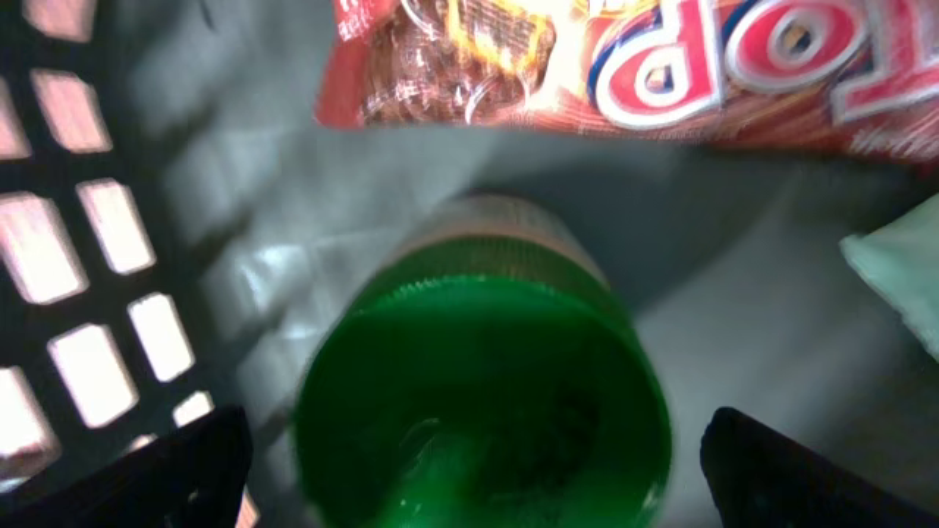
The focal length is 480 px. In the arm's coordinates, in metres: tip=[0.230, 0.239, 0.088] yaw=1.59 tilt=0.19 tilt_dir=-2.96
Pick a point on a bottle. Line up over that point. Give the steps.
Bottle: at (480, 418)
Going straight down, the gripper lands at: (468, 433)
Gap right in the image ≈ 0.002 m
Gap up in the image ≈ 0.008 m
Image right, in the arm's axes = (cos(yaw), sin(yaw)) = (cos(1.59), sin(1.59)) = (-0.019, 1.000)
Image up, in the arm's axes = (-sin(yaw), cos(yaw)) = (-1.000, -0.019)
Move = gap right × image right + gap up × image up = 0.002 × (-0.019, 1.000) + 0.008 × (-1.000, -0.019) = (-0.008, 0.002) m
Target = tip + move = (0.230, 0.239) + (-0.008, 0.002) = (0.222, 0.241) m
Length of the move = √((-0.008)² + 0.002²) = 0.008 m
Lined up before moving (within 0.02 m)? 0.008 < 0.02, so yes
